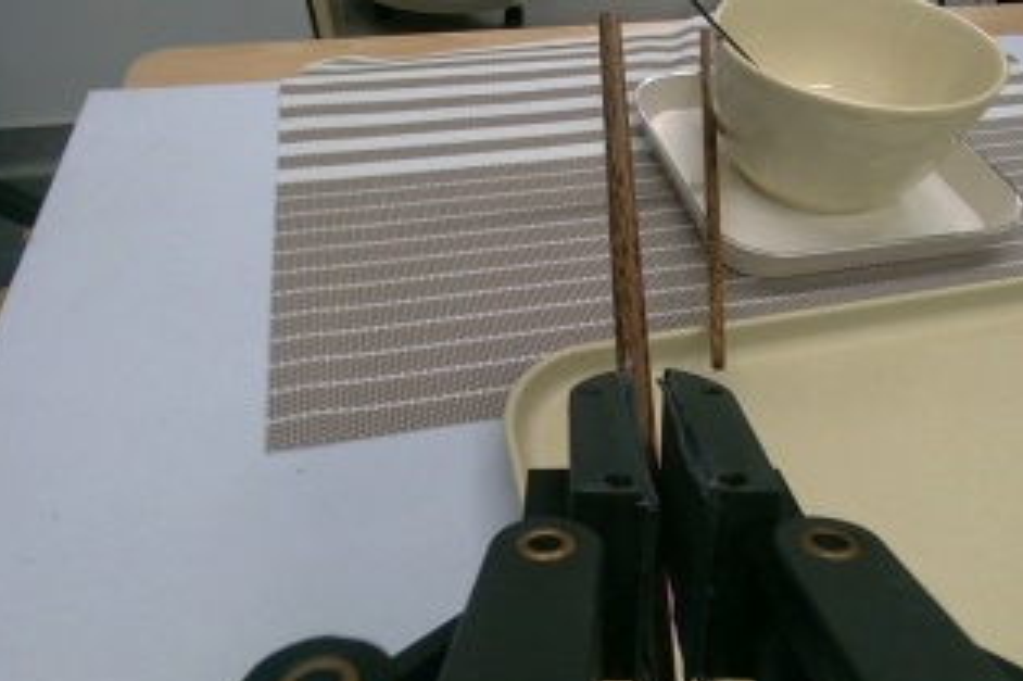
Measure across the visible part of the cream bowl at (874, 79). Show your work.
Real size ≈ 10.2 cm
Opposite edges: (718, 105), (988, 105)
Size in the image = 988 - 718 = 270 px
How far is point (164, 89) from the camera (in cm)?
37.1
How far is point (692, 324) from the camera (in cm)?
27.5
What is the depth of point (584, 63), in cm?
41.0
